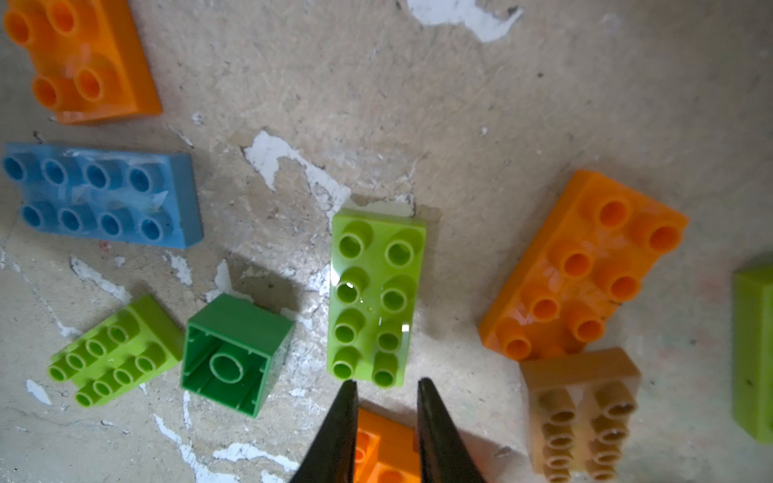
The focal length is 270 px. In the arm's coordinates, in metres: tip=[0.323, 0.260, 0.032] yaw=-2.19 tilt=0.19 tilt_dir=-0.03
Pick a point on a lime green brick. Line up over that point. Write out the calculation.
Lime green brick: pixel (377, 255)
Going straight down, the gripper lands at: (388, 378)
Gap right in the picture ≈ -0.005 m
Gap up in the picture ≈ 0.045 m
Picture right, in the arm's axes = (cos(yaw), sin(yaw)) = (cos(-2.19), sin(-2.19)) = (-0.580, -0.814)
Picture up, in the arm's axes = (-sin(yaw), cos(yaw)) = (0.814, -0.580)
Move = gap right × picture right + gap up × picture up = -0.005 × (-0.580, -0.814) + 0.045 × (0.814, -0.580) = (0.040, -0.022) m
Goal = tip + move = (0.323, 0.260) + (0.040, -0.022) = (0.363, 0.238) m
Distance to move = √(0.040² + (-0.022)²) = 0.046 m
Lined up before the move (within 0.02 m)? 0.046 ≥ 0.02, so no
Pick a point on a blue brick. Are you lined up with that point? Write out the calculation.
Blue brick: pixel (95, 193)
Going straight down, the gripper lands at: (388, 378)
Gap right in the picture ≈ -0.107 m
Gap up in the picture ≈ 0.062 m
Picture right, in the arm's axes = (cos(yaw), sin(yaw)) = (cos(-2.19), sin(-2.19)) = (-0.580, -0.814)
Picture up, in the arm's axes = (-sin(yaw), cos(yaw)) = (0.814, -0.580)
Move = gap right × picture right + gap up × picture up = -0.107 × (-0.580, -0.814) + 0.062 × (0.814, -0.580) = (0.113, 0.051) m
Goal = tip + move = (0.323, 0.260) + (0.113, 0.051) = (0.436, 0.311) m
Distance to move = √(0.113² + 0.051²) = 0.124 m
Lined up (within 0.02 m)? 0.124 ≥ 0.02, so no
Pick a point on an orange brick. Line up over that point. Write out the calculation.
Orange brick: pixel (608, 232)
Going straight down, the gripper lands at: (388, 378)
Gap right in the picture ≈ 0.064 m
Gap up in the picture ≈ 0.054 m
Picture right, in the arm's axes = (cos(yaw), sin(yaw)) = (cos(-2.19), sin(-2.19)) = (-0.580, -0.814)
Picture up, in the arm's axes = (-sin(yaw), cos(yaw)) = (0.814, -0.580)
Move = gap right × picture right + gap up × picture up = 0.064 × (-0.580, -0.814) + 0.054 × (0.814, -0.580) = (0.007, -0.083) m
Goal = tip + move = (0.323, 0.260) + (0.007, -0.083) = (0.330, 0.177) m
Distance to move = √(0.007² + (-0.083)²) = 0.083 m
Lined up before the move (within 0.02 m)? 0.083 ≥ 0.02, so no
